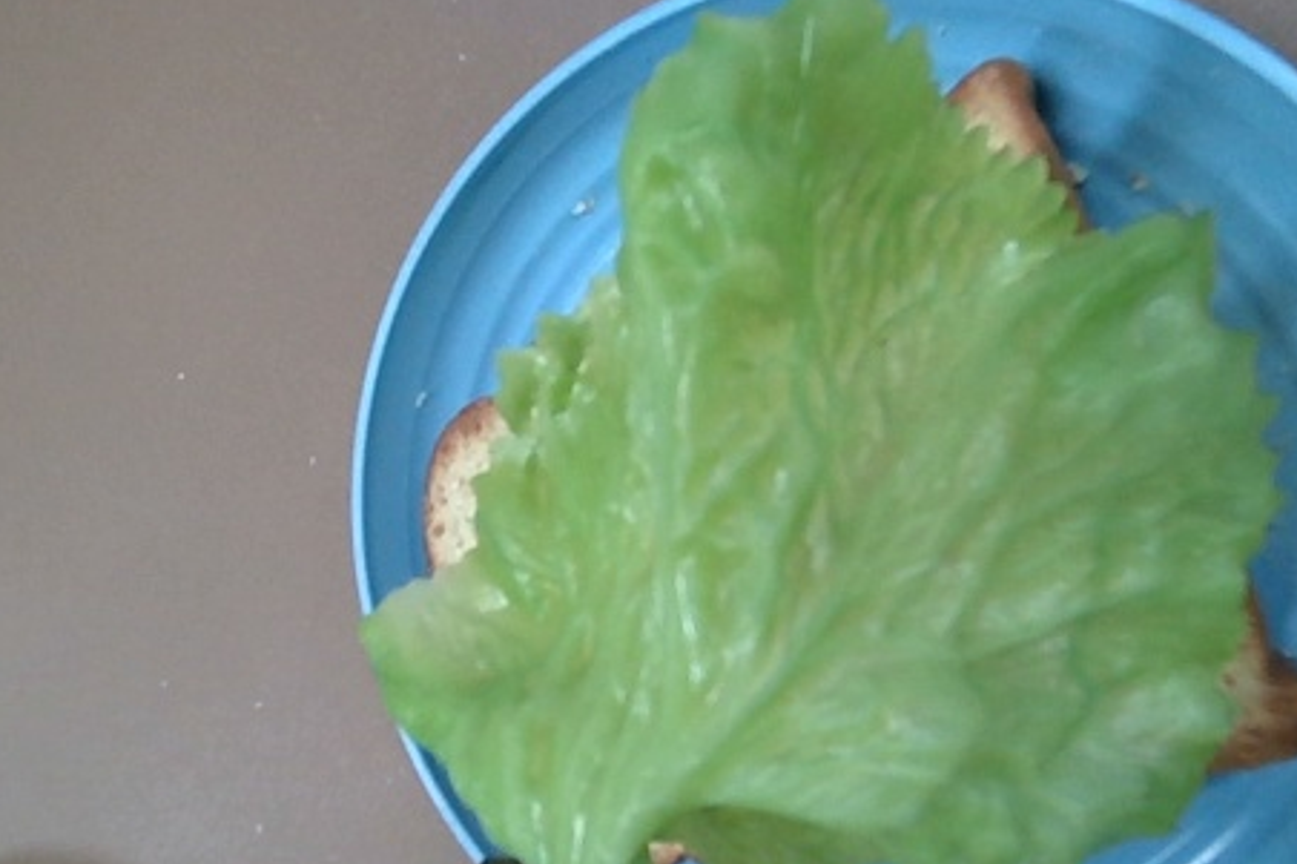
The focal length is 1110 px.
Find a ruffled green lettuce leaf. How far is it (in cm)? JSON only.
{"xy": [865, 523], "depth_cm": 11.5}
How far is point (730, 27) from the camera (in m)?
0.119
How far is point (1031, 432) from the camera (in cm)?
11.6
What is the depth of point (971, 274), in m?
0.115
